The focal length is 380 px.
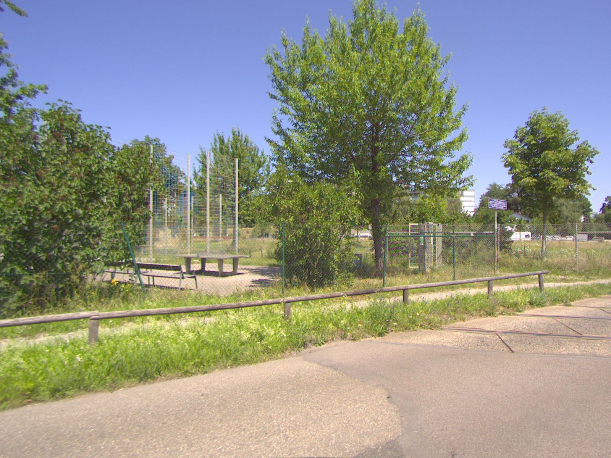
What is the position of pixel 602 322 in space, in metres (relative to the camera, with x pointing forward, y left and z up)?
(6.30, -5.07, -1.53)

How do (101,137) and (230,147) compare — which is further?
(230,147)

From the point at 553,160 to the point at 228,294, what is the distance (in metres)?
15.3

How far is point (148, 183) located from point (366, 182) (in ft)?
24.2

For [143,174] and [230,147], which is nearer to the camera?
[143,174]

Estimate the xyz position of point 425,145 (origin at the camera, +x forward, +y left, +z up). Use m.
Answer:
(12.38, -3.97, 2.65)

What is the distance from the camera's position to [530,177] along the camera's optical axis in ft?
52.2

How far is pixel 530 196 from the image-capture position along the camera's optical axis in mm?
18247

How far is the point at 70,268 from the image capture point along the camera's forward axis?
7.24 metres

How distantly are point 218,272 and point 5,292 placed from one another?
831 centimetres

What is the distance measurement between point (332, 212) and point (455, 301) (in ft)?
11.4

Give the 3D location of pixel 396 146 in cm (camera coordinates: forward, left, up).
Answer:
(1292, -316, 273)

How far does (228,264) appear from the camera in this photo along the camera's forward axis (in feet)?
58.4

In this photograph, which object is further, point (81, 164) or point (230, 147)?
point (230, 147)

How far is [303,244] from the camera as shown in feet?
34.7

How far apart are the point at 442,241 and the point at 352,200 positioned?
8.65 meters

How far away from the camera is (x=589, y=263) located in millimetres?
14980

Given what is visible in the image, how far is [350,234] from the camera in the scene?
34.6ft

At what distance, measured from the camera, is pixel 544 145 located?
653 inches

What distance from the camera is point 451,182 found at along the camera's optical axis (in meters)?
13.2

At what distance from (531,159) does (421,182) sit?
22.5 ft

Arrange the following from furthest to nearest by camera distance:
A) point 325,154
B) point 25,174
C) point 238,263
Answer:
point 238,263, point 325,154, point 25,174

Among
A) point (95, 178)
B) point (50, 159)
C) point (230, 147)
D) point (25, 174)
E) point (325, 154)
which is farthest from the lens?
point (230, 147)
